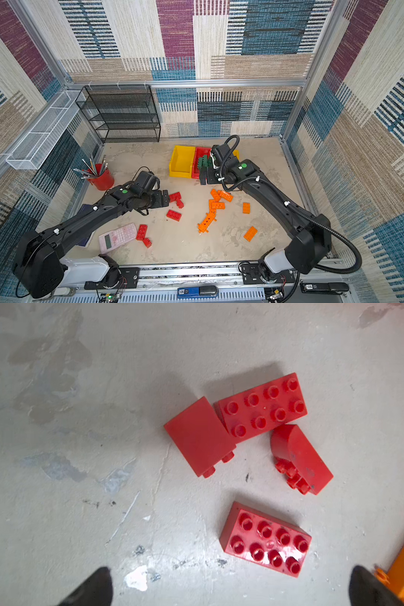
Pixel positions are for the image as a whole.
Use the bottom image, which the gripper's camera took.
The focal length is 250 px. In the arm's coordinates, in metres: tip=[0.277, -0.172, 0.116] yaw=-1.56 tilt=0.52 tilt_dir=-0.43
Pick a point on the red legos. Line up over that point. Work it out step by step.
Red legos: at (260, 405)
Spot straight below the gripper: (194, 503)
Offset right in the image ≈ 0.047 m
Offset up in the image ≈ 0.069 m
Image right, in the arm's axes = (cos(yaw), sin(yaw)) = (cos(-1.56), sin(-1.56)) = (0.011, -1.000)
Image up, in the arm's axes = (-sin(yaw), cos(yaw)) = (1.000, 0.011)
Move = offset right · image right + offset up · image up = 0.047 · (0.011, -1.000) + 0.069 · (1.000, 0.011) = (0.070, -0.046) m
New position = tip + move = (0.277, -0.172) + (0.070, -0.046) = (0.347, -0.218) m
Distance to move = √(0.070² + (-0.046)²) = 0.084 m
Lined up to begin with (within 0.02 m)? 0.084 ≥ 0.02, so no
